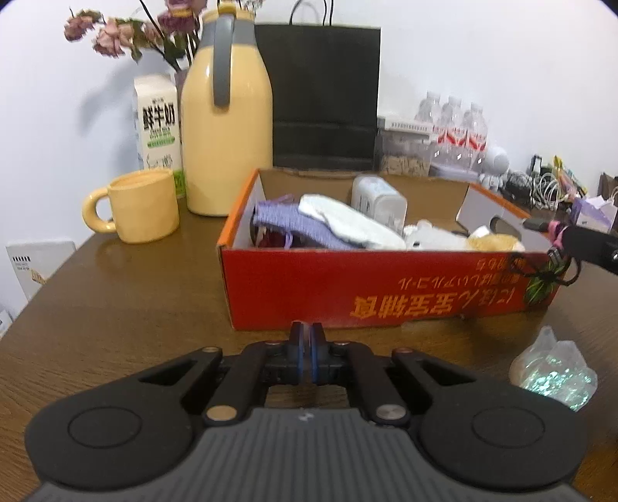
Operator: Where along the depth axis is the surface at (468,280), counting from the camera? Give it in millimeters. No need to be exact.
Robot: 195 mm
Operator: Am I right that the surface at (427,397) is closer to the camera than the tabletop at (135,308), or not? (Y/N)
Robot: Y
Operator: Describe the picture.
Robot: A robot gripper faces a cluttered wooden table with an open box of assorted items, a jug, flowers and other household things against a white wall.
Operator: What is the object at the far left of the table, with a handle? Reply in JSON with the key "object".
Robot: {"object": "yellow mug"}
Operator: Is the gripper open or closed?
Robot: Nearly or fully closed
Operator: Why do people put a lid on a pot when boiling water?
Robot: The lid traps heat, so the water boils faster.
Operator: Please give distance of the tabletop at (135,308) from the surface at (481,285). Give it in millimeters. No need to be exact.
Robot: 293 mm
